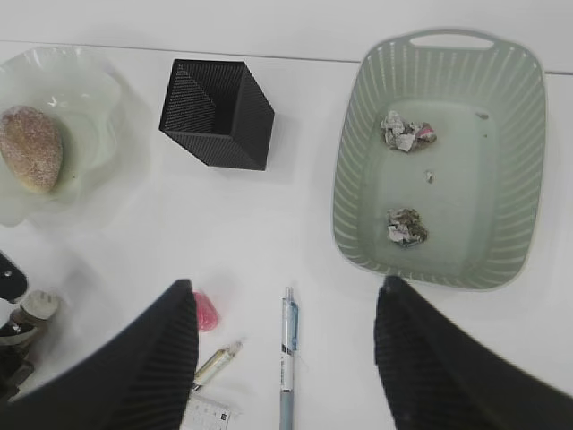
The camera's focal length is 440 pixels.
The depth offset of the point at (107, 246) relative to the point at (395, 194) is 6.7 centimeters.
Straight-line distance, the point at (502, 405) to the point at (107, 246): 51.2 centimeters.
From the lens, the point at (68, 262) is about 52.1 centimeters away.
The point at (502, 405) sits 6.4 centimeters from the camera.
Comparing the point at (24, 259) with the point at (491, 416), the nearer to the camera is the point at (491, 416).
The point at (542, 181) is at a depth of 33.4 centimeters.
